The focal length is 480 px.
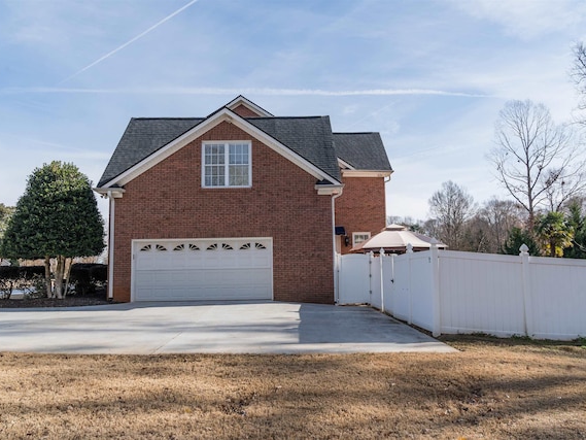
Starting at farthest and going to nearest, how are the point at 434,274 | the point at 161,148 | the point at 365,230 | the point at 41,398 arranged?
the point at 365,230 → the point at 161,148 → the point at 434,274 → the point at 41,398

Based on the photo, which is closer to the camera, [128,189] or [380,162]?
[128,189]

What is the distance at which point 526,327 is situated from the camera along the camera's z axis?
886cm

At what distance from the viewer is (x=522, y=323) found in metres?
8.89

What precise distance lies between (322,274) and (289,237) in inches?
66.6

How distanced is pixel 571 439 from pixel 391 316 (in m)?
8.09

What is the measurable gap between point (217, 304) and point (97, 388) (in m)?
9.63

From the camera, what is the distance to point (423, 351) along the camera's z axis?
23.8 ft

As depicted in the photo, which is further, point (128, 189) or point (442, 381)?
point (128, 189)

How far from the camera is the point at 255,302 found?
15.5 metres

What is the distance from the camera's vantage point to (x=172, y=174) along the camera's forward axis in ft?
54.2

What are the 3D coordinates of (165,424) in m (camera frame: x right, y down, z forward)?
(-1.13, 1.81, 4.24)

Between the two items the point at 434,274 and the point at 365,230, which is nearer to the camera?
the point at 434,274

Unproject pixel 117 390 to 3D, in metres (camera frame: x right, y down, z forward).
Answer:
(-1.88, 1.82, 5.13)

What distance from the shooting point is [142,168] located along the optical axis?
1649 centimetres

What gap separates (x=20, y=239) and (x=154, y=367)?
12.3 meters

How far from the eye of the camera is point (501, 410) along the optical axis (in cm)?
475

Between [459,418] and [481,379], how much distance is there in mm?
1274

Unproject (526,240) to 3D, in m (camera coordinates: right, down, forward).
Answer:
(12.98, 1.14, 26.31)

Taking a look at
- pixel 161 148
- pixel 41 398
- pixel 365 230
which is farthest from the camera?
pixel 365 230

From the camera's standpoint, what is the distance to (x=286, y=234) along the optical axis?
16.3 m

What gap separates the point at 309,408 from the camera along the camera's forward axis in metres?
4.66

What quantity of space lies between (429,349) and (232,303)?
8.74 m
